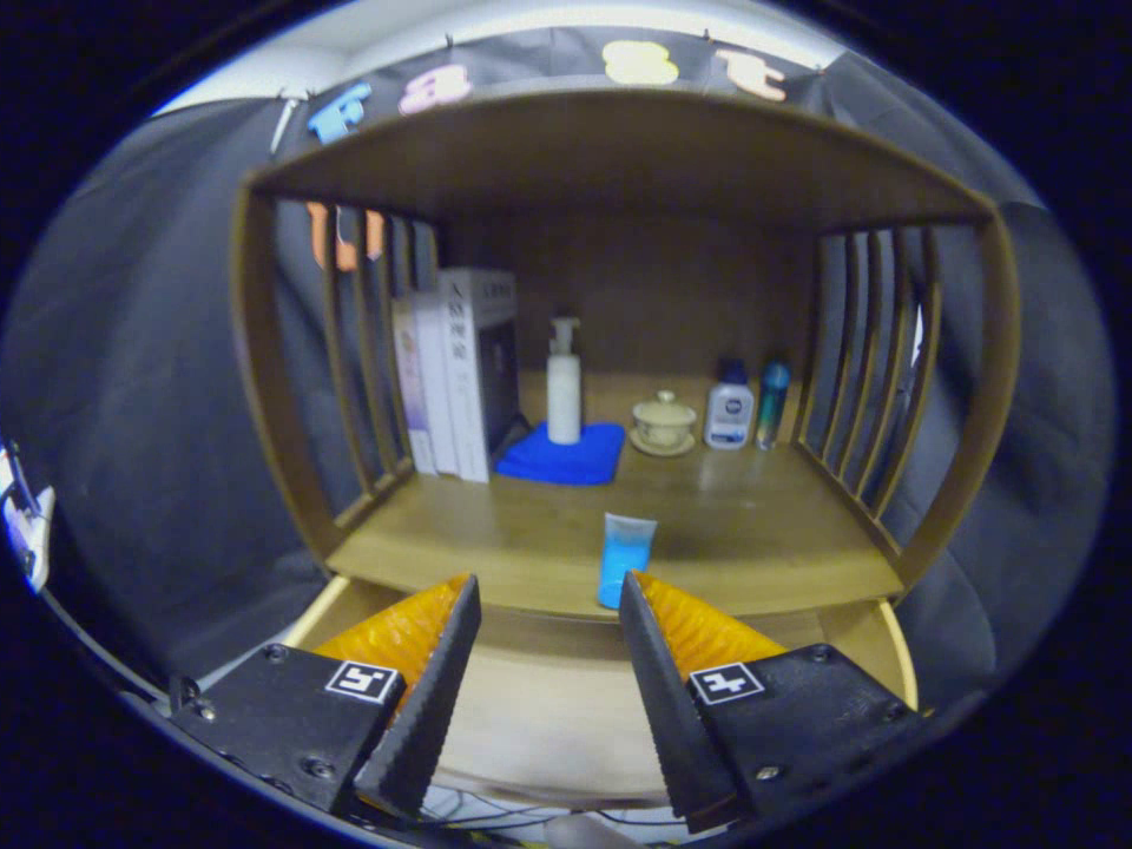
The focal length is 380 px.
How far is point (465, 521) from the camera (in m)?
0.358
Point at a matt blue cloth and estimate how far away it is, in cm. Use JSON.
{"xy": [577, 464], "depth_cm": 43.7}
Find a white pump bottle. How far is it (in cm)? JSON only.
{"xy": [561, 361], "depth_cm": 47.6}
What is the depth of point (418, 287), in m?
0.425
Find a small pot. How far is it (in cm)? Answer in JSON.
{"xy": [660, 416], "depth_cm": 45.7}
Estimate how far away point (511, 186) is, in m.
0.308
